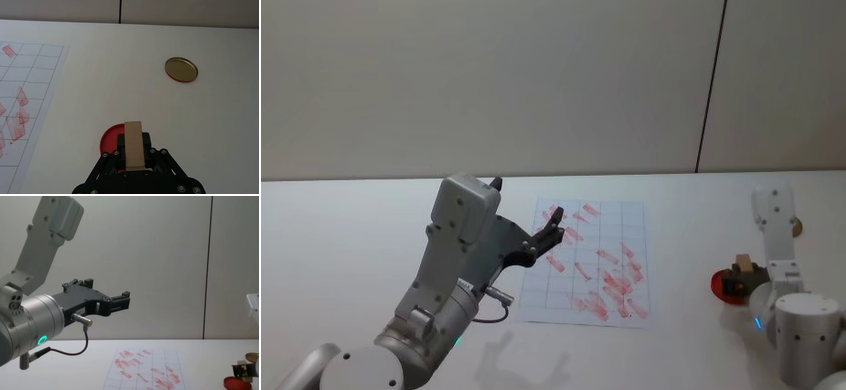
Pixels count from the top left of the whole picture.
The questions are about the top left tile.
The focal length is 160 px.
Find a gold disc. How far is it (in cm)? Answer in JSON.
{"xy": [181, 69], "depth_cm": 32.4}
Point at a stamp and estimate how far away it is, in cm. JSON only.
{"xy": [133, 143], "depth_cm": 16.7}
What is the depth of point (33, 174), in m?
0.213
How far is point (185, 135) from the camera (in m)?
0.262
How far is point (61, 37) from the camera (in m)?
0.340
